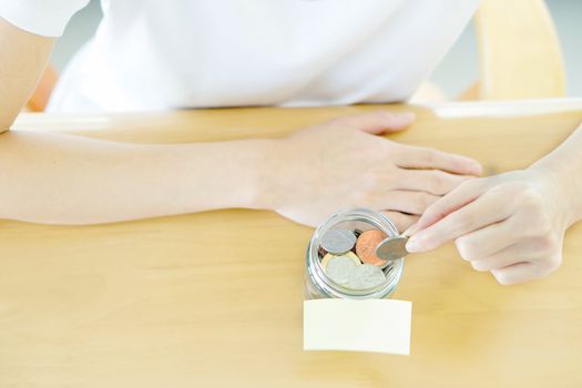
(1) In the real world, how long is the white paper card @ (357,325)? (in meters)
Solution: Roughly 0.07 meters at its longest.
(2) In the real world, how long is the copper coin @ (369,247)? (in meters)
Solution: Roughly 0.02 meters at its longest.
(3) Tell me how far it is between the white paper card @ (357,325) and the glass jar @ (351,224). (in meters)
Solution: I'd say 0.07 meters.
